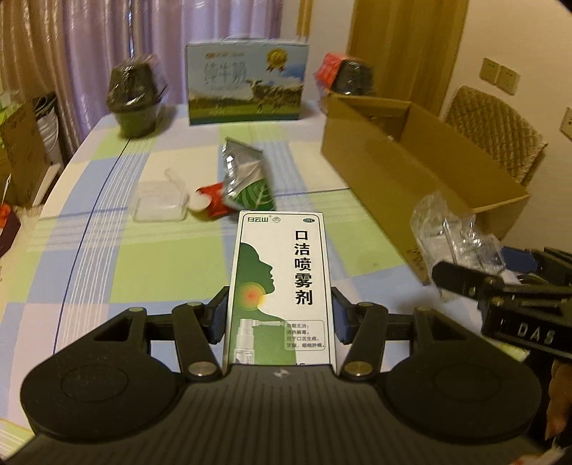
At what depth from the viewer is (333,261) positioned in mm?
338

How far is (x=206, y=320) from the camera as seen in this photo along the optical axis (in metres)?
0.101

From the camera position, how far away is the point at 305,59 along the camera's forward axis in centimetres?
52.6

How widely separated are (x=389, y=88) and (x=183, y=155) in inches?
29.52

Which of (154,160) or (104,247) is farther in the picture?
(154,160)

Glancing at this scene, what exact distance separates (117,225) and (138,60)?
39.6cm

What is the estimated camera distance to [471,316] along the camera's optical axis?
281mm

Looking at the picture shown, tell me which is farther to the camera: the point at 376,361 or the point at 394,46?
the point at 394,46

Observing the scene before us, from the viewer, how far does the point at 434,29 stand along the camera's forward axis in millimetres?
647

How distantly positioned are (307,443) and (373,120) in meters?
0.563

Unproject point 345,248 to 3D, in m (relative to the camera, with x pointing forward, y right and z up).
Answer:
(0.356, 0.087, -0.028)

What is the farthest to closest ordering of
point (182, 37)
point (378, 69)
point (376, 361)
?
point (182, 37) → point (378, 69) → point (376, 361)

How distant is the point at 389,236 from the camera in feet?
1.212

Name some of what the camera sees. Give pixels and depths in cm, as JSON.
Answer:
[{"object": "white-and-green medicine box", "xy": [280, 283], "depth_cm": 13.9}]

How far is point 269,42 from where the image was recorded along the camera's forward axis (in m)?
0.486

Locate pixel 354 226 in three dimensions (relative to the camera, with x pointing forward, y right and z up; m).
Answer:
(0.389, 0.108, 0.001)

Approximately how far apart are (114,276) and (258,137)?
0.406m

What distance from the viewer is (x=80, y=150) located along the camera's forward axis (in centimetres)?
48.6
